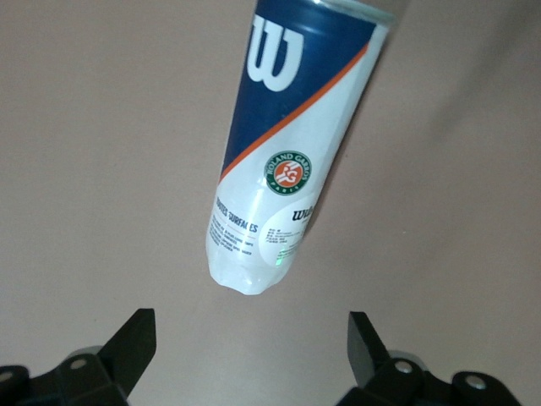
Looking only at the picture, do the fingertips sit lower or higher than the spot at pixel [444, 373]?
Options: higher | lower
higher
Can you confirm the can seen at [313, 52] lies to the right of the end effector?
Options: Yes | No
Yes
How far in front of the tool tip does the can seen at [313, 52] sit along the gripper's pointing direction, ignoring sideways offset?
6 mm
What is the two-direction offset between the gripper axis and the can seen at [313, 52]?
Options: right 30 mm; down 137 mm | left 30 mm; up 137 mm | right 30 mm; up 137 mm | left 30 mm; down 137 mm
right 30 mm; up 137 mm
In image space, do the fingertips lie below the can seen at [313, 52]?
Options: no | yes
yes
